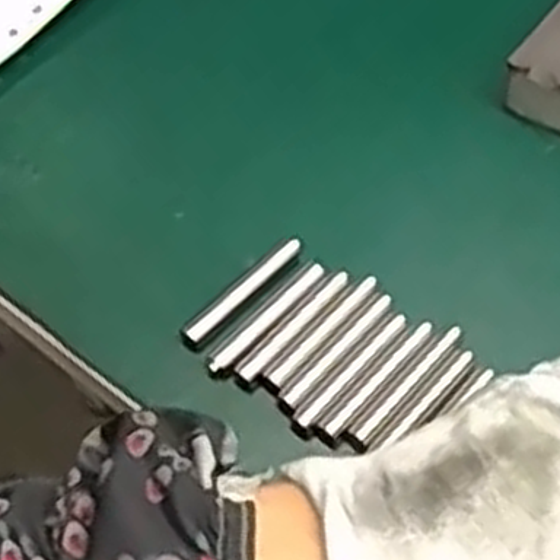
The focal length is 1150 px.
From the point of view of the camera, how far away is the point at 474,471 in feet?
0.960

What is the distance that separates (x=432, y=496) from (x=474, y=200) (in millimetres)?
129

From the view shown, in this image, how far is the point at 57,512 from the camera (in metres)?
0.289

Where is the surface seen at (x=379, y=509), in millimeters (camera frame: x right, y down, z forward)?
(25, 57, 284)

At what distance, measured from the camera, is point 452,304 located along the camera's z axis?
0.359 meters

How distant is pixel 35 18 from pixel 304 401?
0.629ft

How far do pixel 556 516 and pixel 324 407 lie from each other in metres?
0.085

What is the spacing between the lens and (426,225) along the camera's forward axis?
1.243 feet

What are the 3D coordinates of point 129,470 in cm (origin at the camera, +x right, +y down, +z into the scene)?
(-3.7, 4.7, 28.6)

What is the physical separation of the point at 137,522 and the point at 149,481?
12 millimetres

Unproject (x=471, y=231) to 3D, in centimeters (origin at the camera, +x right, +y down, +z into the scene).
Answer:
(6.3, -1.6, 37.6)

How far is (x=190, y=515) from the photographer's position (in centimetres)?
27.9

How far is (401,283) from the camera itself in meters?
0.364

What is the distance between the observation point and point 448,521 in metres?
0.281

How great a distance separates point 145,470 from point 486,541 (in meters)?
0.086

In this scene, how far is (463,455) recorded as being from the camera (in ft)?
0.976

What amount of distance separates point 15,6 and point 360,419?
0.700 feet

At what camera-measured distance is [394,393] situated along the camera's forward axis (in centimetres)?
34.4
